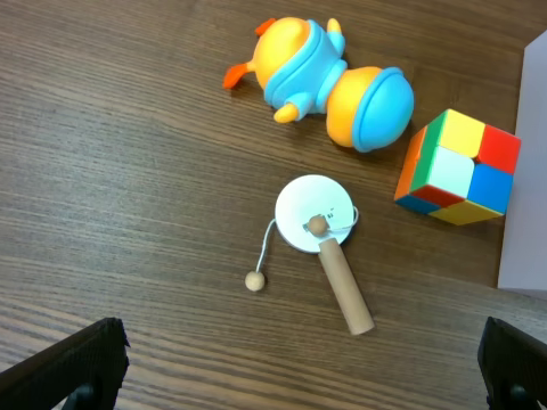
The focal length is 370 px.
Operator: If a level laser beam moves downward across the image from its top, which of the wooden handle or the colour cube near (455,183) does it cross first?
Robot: the colour cube
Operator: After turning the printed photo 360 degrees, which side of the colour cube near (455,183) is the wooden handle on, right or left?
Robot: left
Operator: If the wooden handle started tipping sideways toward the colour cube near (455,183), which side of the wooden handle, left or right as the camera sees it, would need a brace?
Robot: right
